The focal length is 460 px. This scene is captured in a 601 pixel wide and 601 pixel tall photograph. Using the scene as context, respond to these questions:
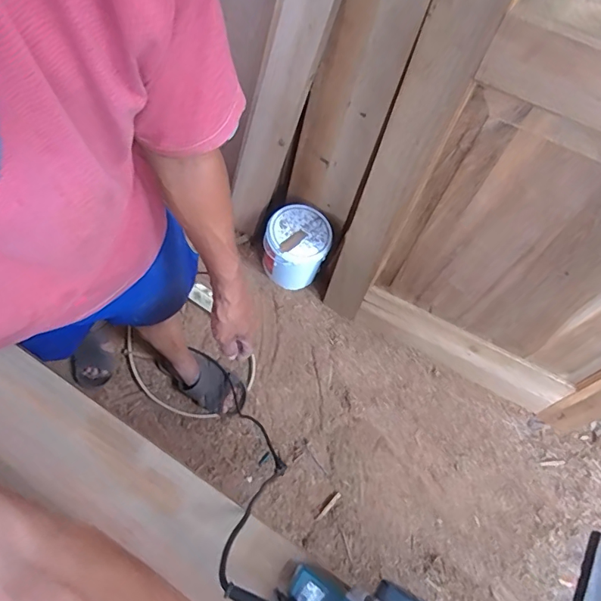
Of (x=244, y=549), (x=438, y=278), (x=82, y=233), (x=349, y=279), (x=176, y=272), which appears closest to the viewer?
(x=82, y=233)

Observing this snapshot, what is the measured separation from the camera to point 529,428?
1331 mm

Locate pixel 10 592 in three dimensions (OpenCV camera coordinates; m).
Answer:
(-0.177, 0.178, 0.282)

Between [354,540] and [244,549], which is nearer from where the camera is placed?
[244,549]

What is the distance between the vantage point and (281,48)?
1.006m

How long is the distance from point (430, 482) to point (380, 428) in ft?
0.629

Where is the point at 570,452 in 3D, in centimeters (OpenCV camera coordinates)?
(76.4, 43.0, 130.5)

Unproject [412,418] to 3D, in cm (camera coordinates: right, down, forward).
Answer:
(31.9, 33.6, 131.6)

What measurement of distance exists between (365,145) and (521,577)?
117.1 centimetres

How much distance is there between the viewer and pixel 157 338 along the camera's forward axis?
3.524ft

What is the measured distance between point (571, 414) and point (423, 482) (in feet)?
1.450

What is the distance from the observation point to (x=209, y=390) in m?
1.308

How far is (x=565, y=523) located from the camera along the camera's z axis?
4.098ft

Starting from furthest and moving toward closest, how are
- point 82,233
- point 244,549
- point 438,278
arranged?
point 438,278 > point 244,549 > point 82,233

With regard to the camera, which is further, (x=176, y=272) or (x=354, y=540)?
(x=354, y=540)

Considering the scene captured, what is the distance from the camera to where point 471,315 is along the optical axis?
1.142 meters

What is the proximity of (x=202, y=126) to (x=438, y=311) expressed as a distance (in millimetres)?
923

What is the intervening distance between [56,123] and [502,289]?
973 millimetres

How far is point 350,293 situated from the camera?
4.237 feet

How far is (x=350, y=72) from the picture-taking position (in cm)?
102.2

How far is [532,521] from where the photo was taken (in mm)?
1240

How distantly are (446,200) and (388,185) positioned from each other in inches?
4.95

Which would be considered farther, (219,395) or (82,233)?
(219,395)
